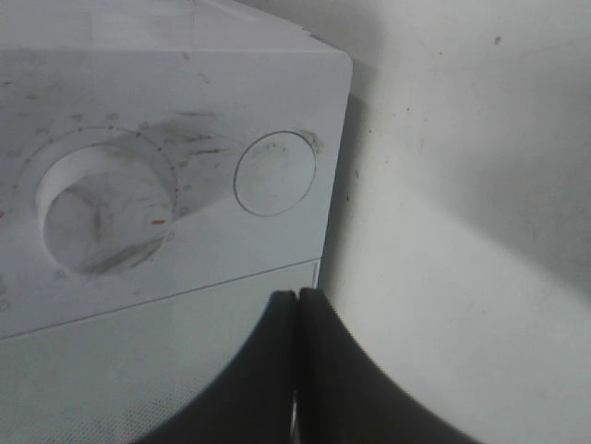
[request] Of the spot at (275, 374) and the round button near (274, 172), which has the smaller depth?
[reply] spot at (275, 374)
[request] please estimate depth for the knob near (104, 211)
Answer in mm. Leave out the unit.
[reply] 135
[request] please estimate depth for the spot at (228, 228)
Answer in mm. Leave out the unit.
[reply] 181
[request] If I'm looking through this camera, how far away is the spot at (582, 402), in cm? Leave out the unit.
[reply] 13.1
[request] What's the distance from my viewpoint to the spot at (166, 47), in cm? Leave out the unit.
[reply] 14.2
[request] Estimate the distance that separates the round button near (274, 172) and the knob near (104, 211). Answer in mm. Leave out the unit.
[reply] 66
